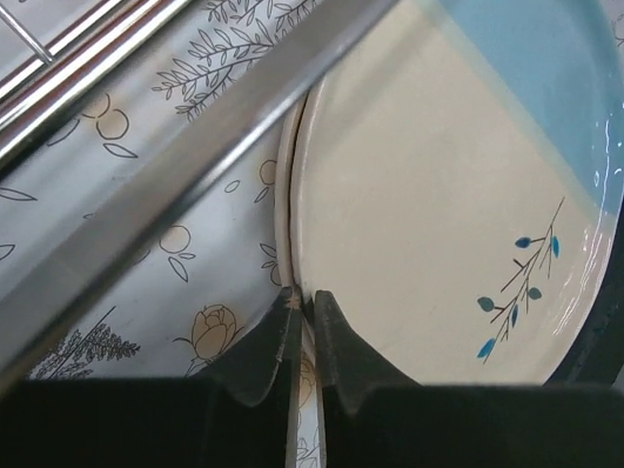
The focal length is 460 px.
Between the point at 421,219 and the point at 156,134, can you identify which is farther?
the point at 421,219

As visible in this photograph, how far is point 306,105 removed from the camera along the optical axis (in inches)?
5.74

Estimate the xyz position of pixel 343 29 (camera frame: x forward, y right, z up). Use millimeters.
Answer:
(157, 11, 69)

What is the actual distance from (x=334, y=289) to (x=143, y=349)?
66 mm

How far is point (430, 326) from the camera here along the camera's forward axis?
191 millimetres

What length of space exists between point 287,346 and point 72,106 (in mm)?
86

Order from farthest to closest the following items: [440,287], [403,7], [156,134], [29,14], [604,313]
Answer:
1. [604,313]
2. [440,287]
3. [403,7]
4. [156,134]
5. [29,14]

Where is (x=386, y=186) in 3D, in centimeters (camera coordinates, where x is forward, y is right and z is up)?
(16.9, 2.7, 1.7)

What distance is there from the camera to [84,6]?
12.2 cm

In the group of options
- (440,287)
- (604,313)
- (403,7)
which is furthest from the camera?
(604,313)

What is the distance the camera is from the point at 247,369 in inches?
3.22

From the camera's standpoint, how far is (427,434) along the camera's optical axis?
3.2cm

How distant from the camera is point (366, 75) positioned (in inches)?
6.18

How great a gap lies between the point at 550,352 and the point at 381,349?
0.376 ft

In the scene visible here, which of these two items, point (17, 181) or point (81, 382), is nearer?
point (81, 382)

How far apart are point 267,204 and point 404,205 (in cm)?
5.3

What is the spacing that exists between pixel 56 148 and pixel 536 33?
0.634 feet

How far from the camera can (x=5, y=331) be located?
123 millimetres

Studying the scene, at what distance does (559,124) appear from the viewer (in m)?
0.22

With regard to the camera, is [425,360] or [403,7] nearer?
[403,7]

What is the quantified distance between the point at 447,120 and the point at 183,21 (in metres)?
0.10

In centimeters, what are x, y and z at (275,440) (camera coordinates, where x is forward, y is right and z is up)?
(7.9, -0.6, -3.6)

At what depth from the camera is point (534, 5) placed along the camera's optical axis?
0.642 feet
